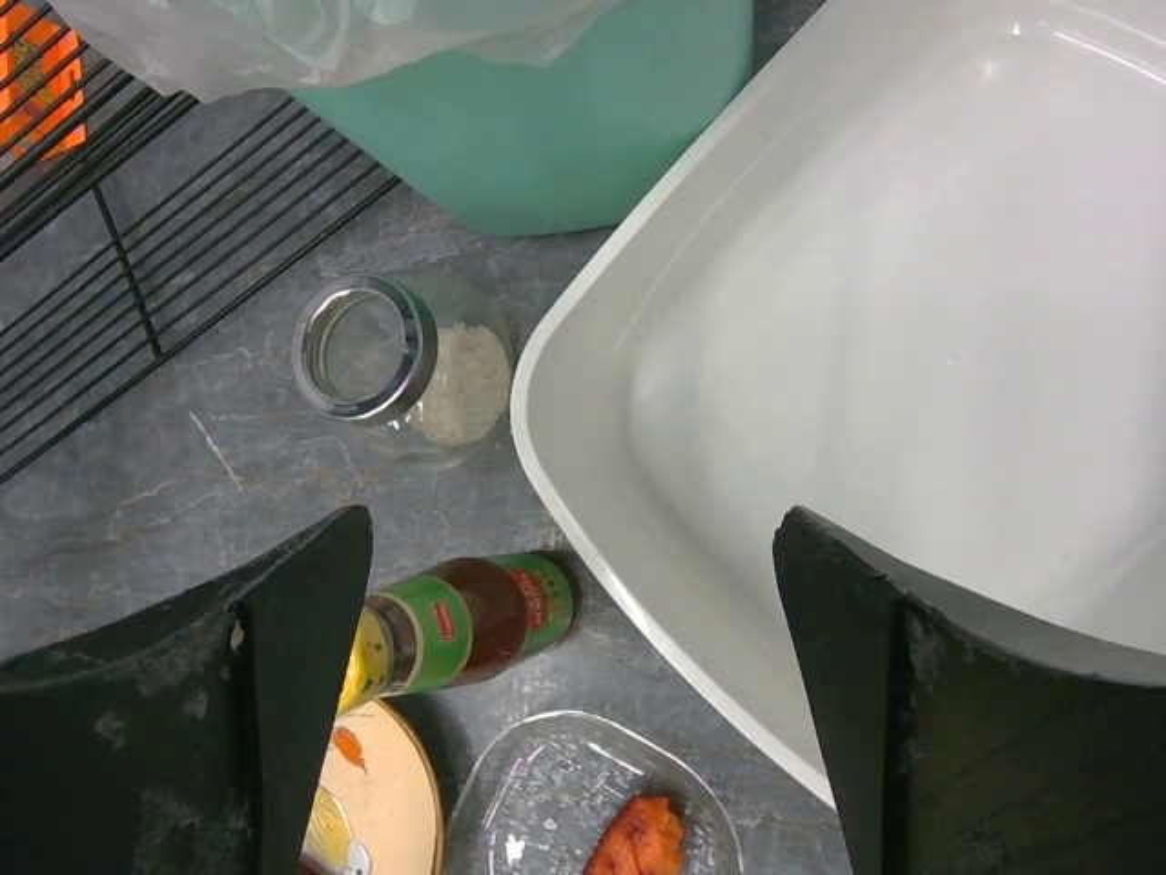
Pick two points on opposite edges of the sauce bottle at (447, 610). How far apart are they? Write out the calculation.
Actual size ≈ 4.5 cm
Endpoints: (437, 566), (463, 682)
Size in pixels = √((463 - 437)² + (682 - 566)²) = 119 px
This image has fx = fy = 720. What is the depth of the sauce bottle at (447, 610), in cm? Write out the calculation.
Distance = focal length × actual size / size in pixels = 720 × 4.5 / 119 = 27.2 cm
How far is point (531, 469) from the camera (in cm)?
31.3
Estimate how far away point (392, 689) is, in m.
0.228
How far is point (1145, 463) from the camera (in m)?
0.313
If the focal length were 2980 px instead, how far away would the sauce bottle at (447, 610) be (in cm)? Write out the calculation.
Distance = focal length × actual size / size in pixels = 2980 × 4.5 / 119 = 112.7 cm
